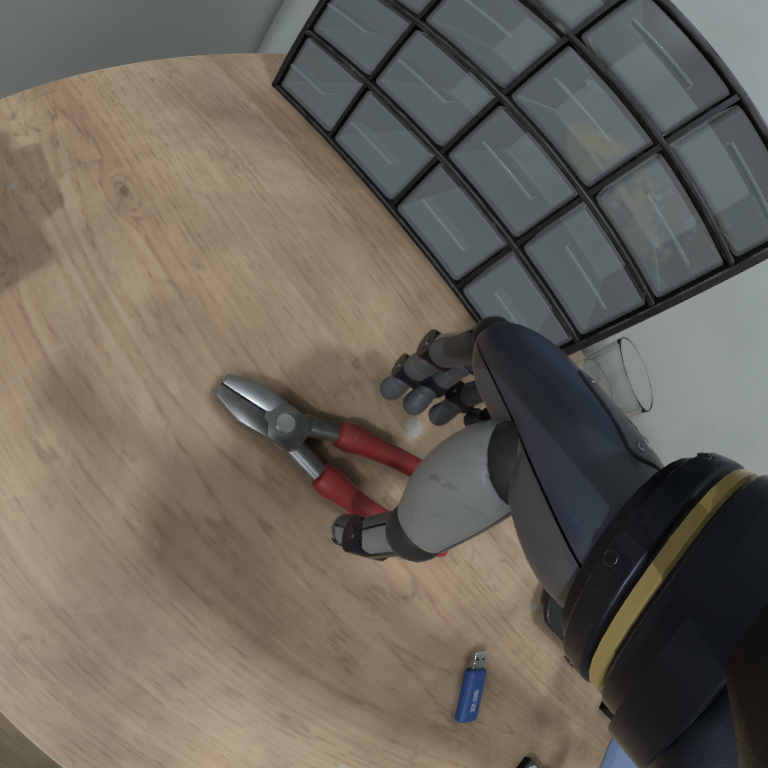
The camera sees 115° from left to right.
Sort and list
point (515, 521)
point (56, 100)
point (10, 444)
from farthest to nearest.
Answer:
point (56, 100)
point (10, 444)
point (515, 521)

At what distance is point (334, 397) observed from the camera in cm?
23.6

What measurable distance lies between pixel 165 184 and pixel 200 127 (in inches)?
3.13

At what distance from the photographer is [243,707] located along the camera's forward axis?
14.0 cm

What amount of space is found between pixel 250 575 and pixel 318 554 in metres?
0.040

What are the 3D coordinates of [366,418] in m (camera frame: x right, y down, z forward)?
(-0.011, 0.022, 0.244)

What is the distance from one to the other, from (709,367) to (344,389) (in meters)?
0.463

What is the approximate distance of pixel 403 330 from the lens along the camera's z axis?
0.289 meters

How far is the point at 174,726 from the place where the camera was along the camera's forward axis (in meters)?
0.116

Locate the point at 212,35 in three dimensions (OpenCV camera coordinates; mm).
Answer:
(-267, -543, 380)

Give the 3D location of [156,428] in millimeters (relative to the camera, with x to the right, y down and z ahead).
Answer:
(-115, 23, 170)

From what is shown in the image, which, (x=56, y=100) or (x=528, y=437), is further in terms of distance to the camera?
(x=56, y=100)

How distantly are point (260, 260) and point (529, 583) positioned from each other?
32.5 cm

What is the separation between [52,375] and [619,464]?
232mm

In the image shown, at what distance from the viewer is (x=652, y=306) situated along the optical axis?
0.235m

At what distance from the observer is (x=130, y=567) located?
0.140 meters

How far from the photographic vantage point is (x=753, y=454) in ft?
1.205

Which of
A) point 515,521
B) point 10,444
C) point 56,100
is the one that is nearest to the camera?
point 515,521

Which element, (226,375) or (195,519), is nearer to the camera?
(195,519)

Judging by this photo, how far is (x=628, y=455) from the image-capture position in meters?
0.075

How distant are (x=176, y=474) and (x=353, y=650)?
0.139 m

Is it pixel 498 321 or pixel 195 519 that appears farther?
pixel 195 519

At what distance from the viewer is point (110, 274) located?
17.6 cm
